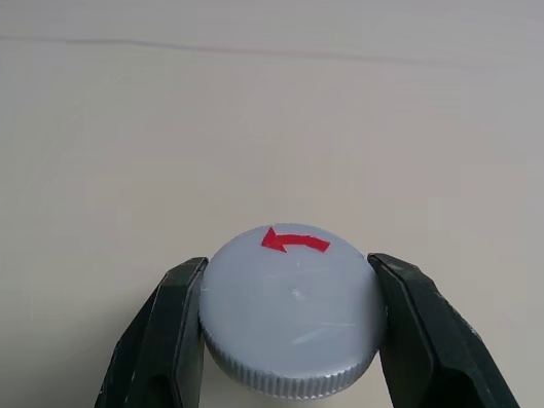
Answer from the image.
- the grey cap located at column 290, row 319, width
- 1.9 in.
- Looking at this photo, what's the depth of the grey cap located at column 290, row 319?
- 4.0 in.
